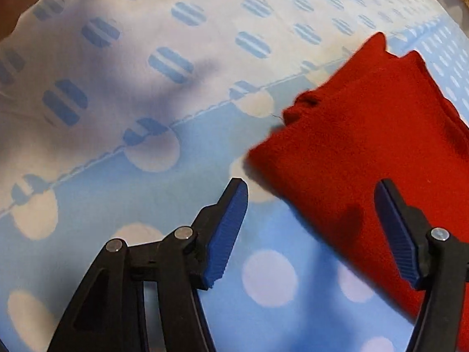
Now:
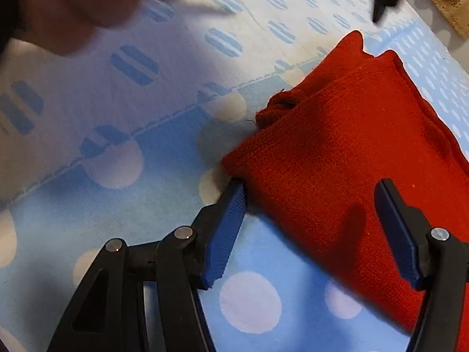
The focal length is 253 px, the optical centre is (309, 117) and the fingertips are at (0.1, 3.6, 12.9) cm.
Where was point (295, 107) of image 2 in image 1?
[318, 106]
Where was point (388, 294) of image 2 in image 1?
[397, 283]
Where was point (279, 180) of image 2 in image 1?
[300, 171]
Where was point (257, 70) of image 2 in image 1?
[284, 70]
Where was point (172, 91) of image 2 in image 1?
[206, 89]
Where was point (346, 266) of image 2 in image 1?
[359, 254]
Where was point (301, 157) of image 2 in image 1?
[321, 151]
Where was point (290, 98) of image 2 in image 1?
[314, 97]
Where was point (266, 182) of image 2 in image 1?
[288, 173]
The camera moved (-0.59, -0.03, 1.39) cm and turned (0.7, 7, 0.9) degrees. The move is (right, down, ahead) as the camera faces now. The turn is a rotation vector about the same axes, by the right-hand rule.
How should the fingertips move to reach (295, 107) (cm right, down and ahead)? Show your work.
Match in image 1: (318, 106)
Lens distortion: small
Without the rotation = (318, 106) rotated by (-0.7, -7, -0.9) degrees = (287, 109)
Shift in x = 287 - 295 = -8 px, too small to triangulate
Depth by eye: about 14.4 cm
Right of the camera = (x - centre x) * depth / focal length = (295 - 309) * 14.4 / 253 = -0.8 cm
Down from the camera = (y - centre y) * depth / focal length = (107 - 117) * 14.4 / 253 = -0.6 cm
Offset = (right, down, depth) - fingertips = (-0.8, -0.6, 14.4) - (0.1, 3.6, 12.9) = (-0.9, -4.2, 1.5) cm
Between the fingers? no
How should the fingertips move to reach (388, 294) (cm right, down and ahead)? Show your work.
Match in image 1: (397, 283)
Lens distortion: significant, but it mostly cancels in the depth
Without the rotation = (397, 283) rotated by (-0.7, -7, -0.9) degrees = (367, 280)
Shift in x = 367 - 388 = -21 px
Pixels from centre = 367 - 309 = 58 px
Depth = (focal length * move right - pixels from centre * move ahead) / shift = (253 * (-0.59) - 58 * 1.39) / (-21) = (-149.27 - 80.62) / (-21) = -229.89 / (-21) = 10.9 cm
Right of the camera: about 4.4 cm
Down from the camera: about 9.7 cm
Offset = (right, down, depth) - fingertips = (4.4, 9.7, 10.9) - (0.1, 3.6, 12.9) = (4.3, 6.1, -2.0) cm
Between the fingers? no
